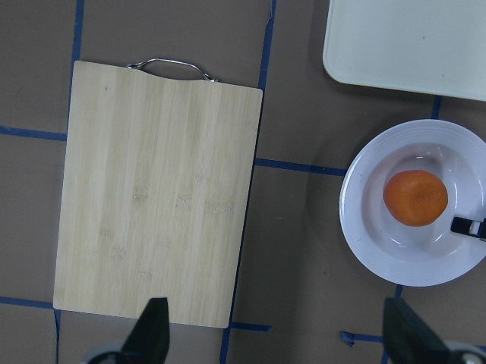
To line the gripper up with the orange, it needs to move 19.4 centimetres to the right.
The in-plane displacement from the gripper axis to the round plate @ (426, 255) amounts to 24.4 centimetres to the right and 8.1 centimetres down.
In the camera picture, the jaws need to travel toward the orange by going up.
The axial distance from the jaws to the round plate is 32.9 centimetres.
